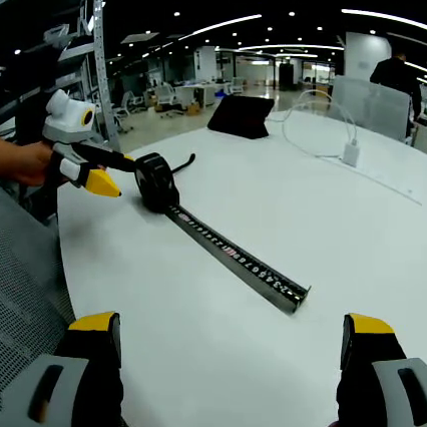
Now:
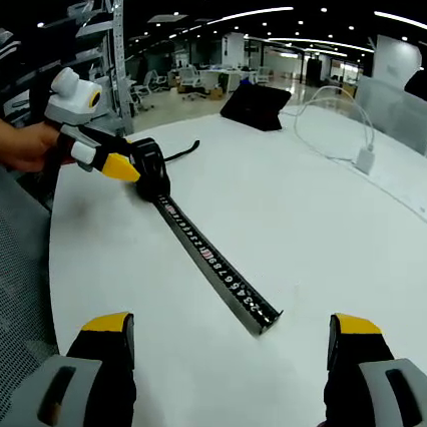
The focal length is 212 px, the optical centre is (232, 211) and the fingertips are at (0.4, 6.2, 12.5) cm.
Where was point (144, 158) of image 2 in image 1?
[154, 172]
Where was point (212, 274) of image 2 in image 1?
[239, 267]
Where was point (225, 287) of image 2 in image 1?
[253, 277]
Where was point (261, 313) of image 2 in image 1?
[290, 293]
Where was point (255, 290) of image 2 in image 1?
[281, 274]
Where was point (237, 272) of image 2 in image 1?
[261, 262]
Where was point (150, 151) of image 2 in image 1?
[158, 165]
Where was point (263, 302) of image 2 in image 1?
[291, 283]
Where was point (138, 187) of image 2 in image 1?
[145, 201]
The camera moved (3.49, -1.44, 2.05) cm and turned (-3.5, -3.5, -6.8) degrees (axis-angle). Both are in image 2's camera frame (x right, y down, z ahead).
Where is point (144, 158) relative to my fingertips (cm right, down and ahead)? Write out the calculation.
In image 1: (154, 172)
Lens distortion: too large to triangulate
Depth by eye: about 28.1 cm
Right of the camera: about -12.6 cm
Down from the camera: about -7.6 cm
From the fingertips = (right, down, depth) - fingertips = (-12.6, -7.6, 28.1) - (0.4, 6.2, 12.5) = (-13.0, -13.8, 15.6) cm
Between the fingers? no
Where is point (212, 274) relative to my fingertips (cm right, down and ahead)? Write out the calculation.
In image 1: (239, 267)
Lens distortion: small
Corrected for the turn = (239, 267) rotated by (3.5, 3.5, 6.8) degrees = (246, 255)
Parallax in x = 246 - 212 = 34 px
Pixels from centre = 246 - 232 = 14 px
Depth = (focal length * move right - pixels from centre * move ahead) / parallax = (212 * 3.49 - 14 * 2.05) / 34 = (739.88 - 28.7) / 34 = 711.18 / 34 = 20.9 cm
Right of the camera: about -1.9 cm
Down from the camera: about 6.4 cm
From the fingertips = (right, down, depth) - fingertips = (-1.9, 6.4, 20.9) - (0.4, 6.2, 12.5) = (-2.3, 0.2, 8.4) cm
Between the fingers? no
